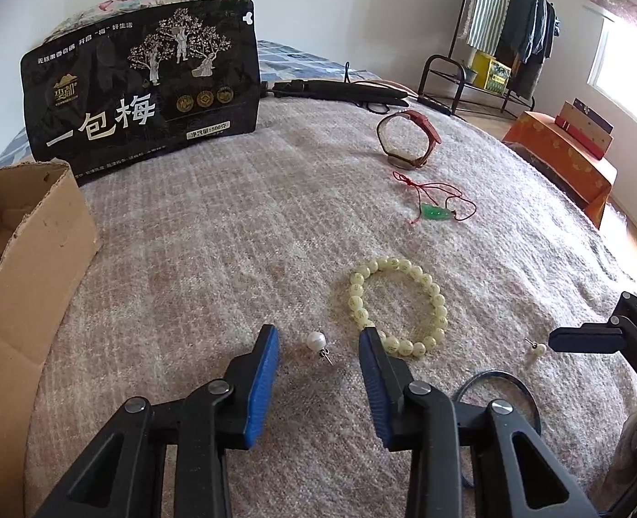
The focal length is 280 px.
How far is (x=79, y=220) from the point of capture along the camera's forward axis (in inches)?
4.83

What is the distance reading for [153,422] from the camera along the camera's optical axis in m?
0.06

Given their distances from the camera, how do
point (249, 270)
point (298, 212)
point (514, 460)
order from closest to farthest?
point (514, 460)
point (249, 270)
point (298, 212)

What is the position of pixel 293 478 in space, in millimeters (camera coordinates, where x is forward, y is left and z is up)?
(88, 10, -88)

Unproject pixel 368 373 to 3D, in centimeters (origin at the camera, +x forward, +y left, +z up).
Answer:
(10.1, -1.9, -4.4)

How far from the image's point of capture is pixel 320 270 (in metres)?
0.16

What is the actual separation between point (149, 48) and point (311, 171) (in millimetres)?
195

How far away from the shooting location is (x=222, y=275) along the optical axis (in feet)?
0.49

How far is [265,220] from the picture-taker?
183mm

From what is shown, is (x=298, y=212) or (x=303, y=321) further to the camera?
(x=298, y=212)

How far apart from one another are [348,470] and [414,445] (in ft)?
0.16

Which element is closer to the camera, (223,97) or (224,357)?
(224,357)

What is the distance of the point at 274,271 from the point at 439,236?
121mm

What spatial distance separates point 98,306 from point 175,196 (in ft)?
0.33

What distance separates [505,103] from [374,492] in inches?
133.23

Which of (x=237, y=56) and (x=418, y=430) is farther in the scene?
(x=237, y=56)

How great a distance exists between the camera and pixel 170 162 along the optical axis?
0.730ft

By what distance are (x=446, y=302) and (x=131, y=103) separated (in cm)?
29.9

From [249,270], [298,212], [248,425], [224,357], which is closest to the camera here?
[248,425]

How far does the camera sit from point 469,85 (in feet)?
4.82

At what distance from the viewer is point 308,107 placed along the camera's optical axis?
0.34m

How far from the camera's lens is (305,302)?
145 millimetres

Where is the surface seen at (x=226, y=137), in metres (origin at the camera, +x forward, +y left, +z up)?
(0.262, 0.095, 0.126)
